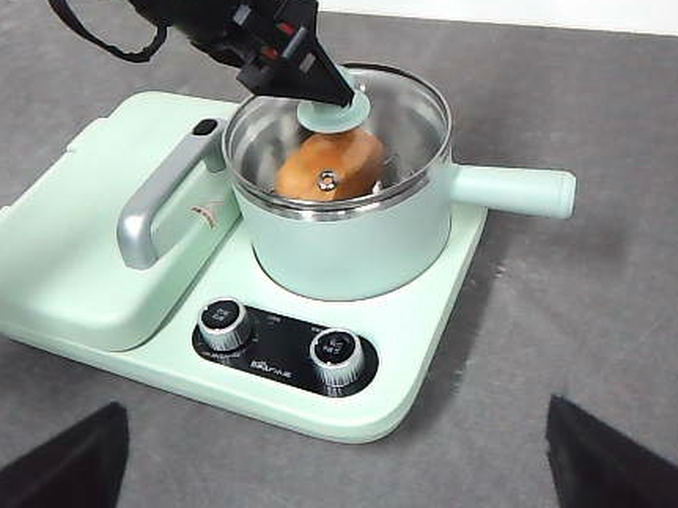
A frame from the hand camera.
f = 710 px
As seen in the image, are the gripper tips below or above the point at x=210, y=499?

Above

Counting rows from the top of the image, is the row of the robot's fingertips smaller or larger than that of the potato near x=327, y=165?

Larger

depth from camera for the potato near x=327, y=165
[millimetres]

472

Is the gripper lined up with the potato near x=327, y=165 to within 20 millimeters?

No

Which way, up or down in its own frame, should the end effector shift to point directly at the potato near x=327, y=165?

down

